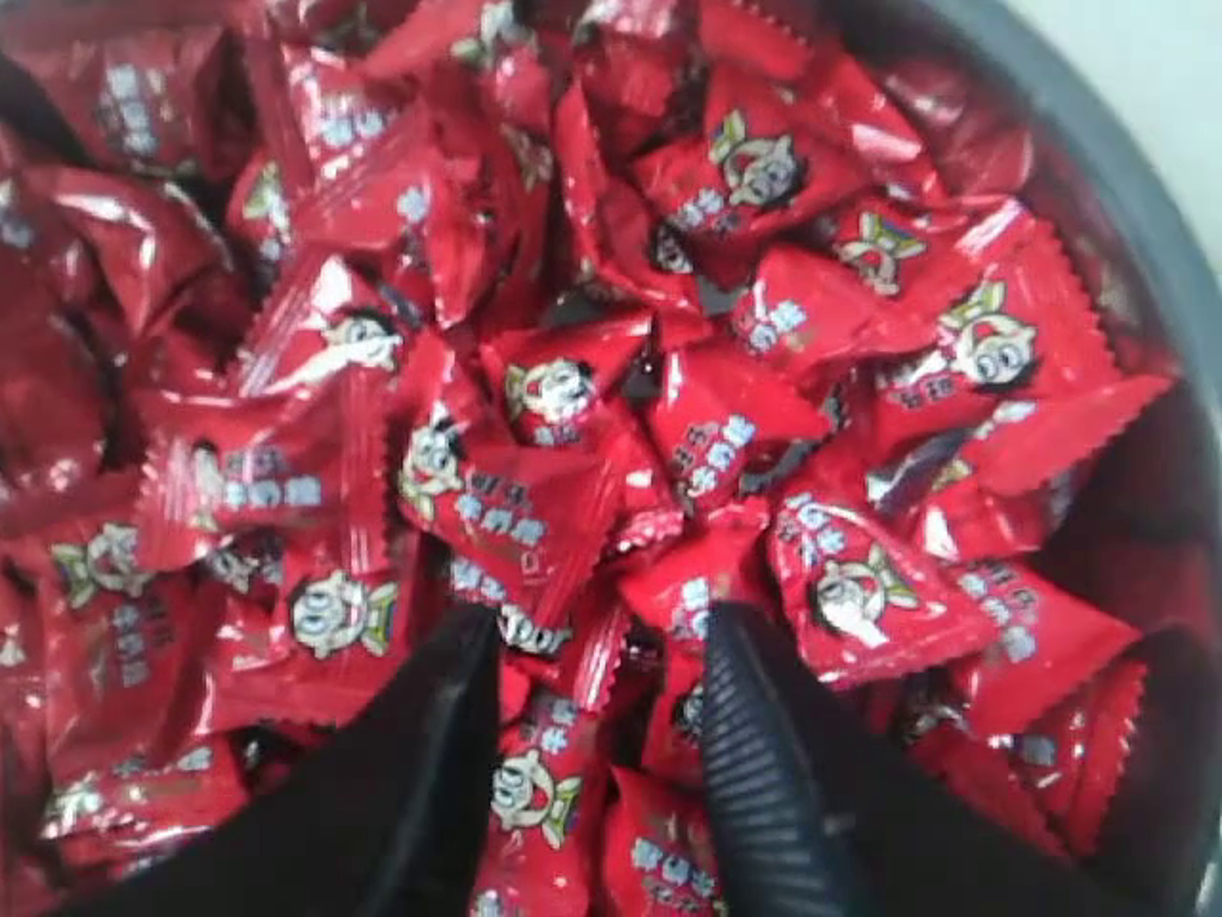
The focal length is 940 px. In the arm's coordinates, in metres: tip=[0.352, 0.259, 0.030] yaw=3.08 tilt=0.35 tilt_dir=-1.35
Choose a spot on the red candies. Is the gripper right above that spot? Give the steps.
Red candies: pixel (554, 411)
Going straight down, the gripper lands at: (620, 613)
Gap right in the picture ≈ -0.011 m
Gap up in the picture ≈ 0.032 m
Picture right, in the arm's axes = (cos(yaw), sin(yaw)) = (cos(3.08), sin(3.08)) = (-0.998, 0.062)
Picture up, in the arm's axes = (-sin(yaw), cos(yaw)) = (-0.062, -0.998)
Move = gap right · picture right + gap up · picture up = -0.011 · (-0.998, 0.062) + 0.032 · (-0.062, -0.998) = (0.009, -0.033) m
Goal = tip + move = (0.352, 0.259) + (0.009, -0.033) = (0.361, 0.226) m
Length of the move = √(0.009² + (-0.033)²) = 0.034 m
Lined up (within 0.02 m)? 0.034 ≥ 0.02, so no
